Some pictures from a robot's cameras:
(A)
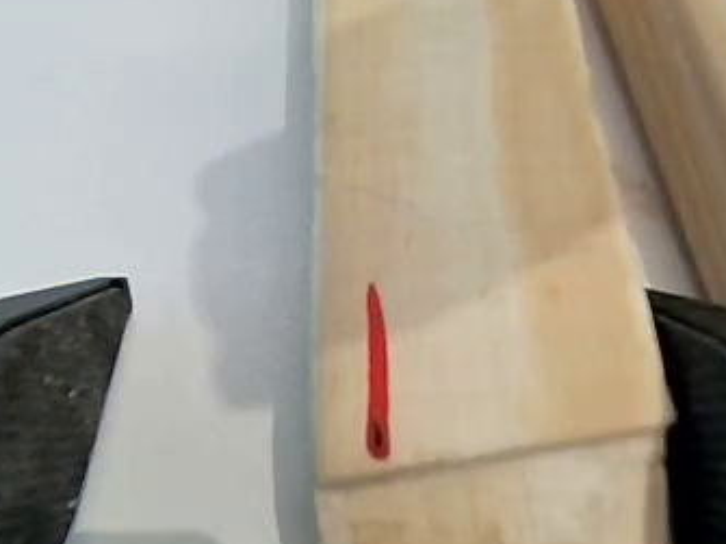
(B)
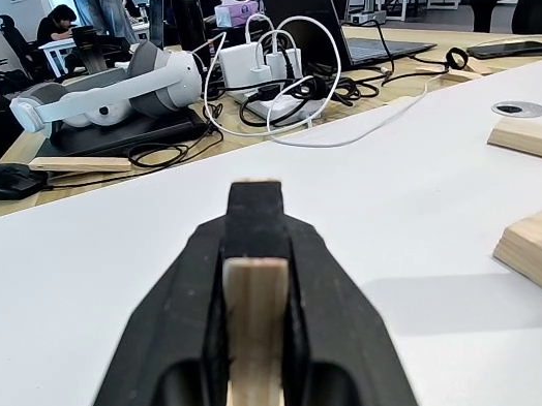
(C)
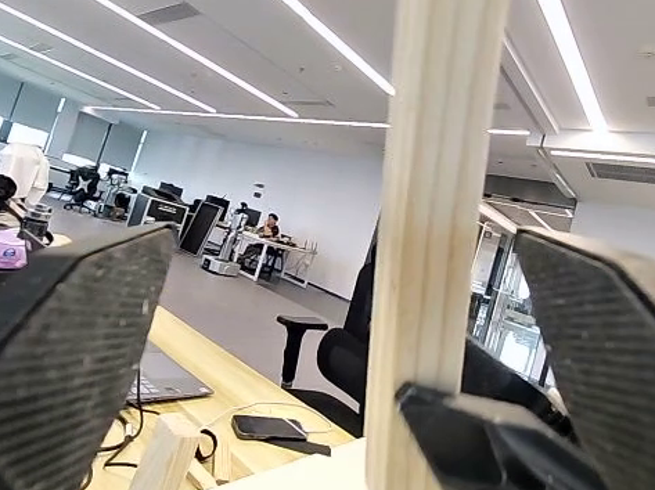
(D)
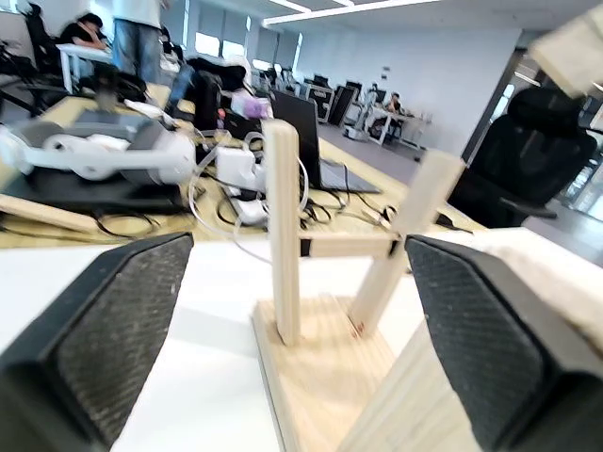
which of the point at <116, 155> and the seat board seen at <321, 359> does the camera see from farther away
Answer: point at <116, 155>
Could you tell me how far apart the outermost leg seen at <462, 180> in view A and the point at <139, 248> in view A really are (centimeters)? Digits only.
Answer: 5
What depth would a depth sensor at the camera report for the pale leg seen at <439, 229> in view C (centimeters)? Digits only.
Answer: 9
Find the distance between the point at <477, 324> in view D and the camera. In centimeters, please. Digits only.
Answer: 6
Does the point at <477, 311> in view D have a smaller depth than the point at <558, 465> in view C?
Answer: yes
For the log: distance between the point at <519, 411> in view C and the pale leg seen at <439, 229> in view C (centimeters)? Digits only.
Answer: 5
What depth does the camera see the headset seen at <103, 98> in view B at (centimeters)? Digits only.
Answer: 48
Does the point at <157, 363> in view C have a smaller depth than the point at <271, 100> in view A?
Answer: no
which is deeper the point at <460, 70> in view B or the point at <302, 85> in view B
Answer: point at <460, 70> in view B
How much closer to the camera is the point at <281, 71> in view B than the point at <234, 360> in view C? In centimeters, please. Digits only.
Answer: 63
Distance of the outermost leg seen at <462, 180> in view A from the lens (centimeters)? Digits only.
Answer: 9
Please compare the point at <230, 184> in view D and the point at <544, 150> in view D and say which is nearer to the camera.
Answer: point at <230, 184> in view D
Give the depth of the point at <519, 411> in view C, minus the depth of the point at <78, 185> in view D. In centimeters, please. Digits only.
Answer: -39
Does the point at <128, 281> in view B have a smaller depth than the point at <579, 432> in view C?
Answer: no
